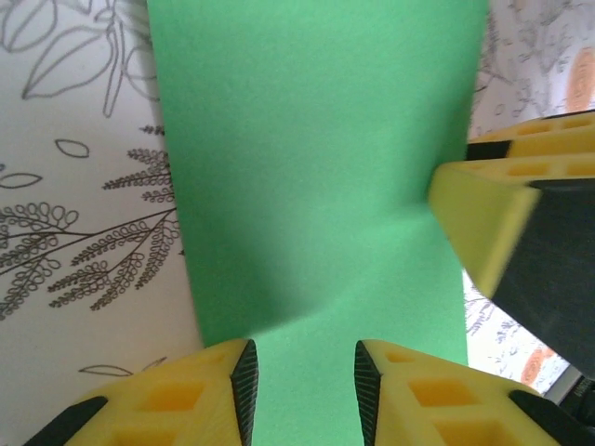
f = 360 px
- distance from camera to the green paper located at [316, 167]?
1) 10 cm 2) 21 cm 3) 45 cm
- 1
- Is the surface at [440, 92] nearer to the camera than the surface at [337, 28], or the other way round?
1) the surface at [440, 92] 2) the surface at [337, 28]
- 2
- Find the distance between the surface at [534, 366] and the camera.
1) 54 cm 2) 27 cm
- 2
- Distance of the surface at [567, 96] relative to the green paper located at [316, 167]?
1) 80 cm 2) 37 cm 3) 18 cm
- 3
